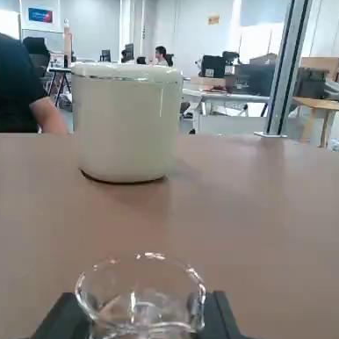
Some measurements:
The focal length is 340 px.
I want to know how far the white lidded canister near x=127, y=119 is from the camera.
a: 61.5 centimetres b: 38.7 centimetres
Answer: b
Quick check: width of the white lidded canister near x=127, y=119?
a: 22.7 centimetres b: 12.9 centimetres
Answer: b
